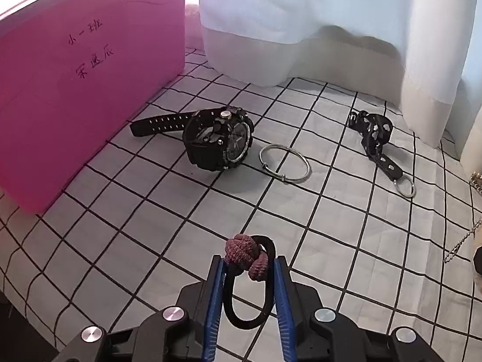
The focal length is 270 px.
Input: Measure longest side of the purple knitted knot @ (245, 254).
Output: about 0.9 inches
Input: How wide should I open the fingers to get around the purple knitted knot @ (245, 254)?
Output: about 0.6 inches
Input: Which has the lower depth value, the black watch @ (218, 137) or the black strap keychain @ (374, 127)?
Output: the black watch
